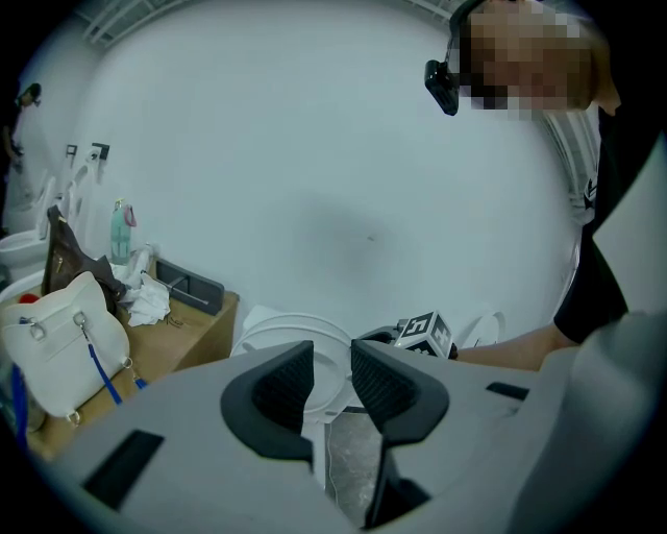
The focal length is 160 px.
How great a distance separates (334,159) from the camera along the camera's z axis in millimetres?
502

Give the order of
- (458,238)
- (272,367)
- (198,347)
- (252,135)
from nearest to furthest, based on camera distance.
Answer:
(272,367) < (198,347) < (252,135) < (458,238)

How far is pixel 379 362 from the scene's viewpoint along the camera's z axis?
0.077m

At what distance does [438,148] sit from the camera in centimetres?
50.4

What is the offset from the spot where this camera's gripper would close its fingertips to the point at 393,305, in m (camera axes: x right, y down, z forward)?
(0.247, 0.118, 0.538)

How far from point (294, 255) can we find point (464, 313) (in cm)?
91.7

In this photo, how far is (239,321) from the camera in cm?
63.4

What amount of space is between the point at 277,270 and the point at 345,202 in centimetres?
35.8

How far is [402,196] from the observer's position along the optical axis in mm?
545

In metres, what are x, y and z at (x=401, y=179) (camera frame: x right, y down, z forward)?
(0.256, -0.326, 0.530)

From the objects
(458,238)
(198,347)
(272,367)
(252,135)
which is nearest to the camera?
(272,367)

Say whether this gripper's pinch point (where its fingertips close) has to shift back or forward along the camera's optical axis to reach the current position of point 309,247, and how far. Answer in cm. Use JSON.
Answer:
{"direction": "forward", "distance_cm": 46.1}

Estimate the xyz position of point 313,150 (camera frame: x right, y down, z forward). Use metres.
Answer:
(-0.076, -0.414, 0.491)

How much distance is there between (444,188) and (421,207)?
0.150 meters

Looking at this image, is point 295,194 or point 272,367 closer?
point 272,367

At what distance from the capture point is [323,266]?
59.0 cm

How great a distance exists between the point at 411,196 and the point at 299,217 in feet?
1.417

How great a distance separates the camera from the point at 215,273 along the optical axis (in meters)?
0.579

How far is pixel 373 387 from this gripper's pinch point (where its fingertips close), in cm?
3.9

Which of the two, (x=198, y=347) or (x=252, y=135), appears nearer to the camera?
(x=198, y=347)

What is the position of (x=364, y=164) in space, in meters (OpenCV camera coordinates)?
(0.108, -0.369, 0.511)

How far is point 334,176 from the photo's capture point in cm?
51.7

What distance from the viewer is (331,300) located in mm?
625

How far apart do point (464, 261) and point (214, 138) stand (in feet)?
4.041

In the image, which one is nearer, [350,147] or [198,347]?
[198,347]

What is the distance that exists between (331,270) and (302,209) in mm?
251

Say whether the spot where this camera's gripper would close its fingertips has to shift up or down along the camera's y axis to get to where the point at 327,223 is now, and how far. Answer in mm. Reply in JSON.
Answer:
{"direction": "up", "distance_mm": 204}
